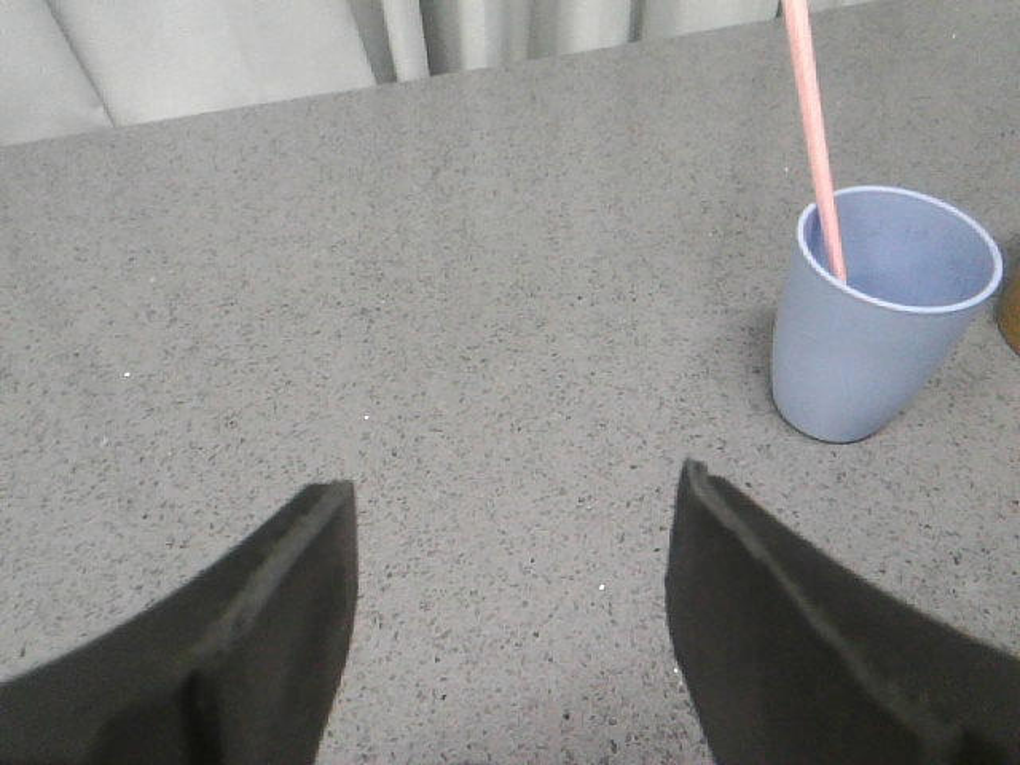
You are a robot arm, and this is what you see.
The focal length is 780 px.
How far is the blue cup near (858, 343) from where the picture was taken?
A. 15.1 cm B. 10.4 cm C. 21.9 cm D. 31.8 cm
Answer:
D.
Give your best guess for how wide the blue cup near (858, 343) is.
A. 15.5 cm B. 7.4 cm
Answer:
B.
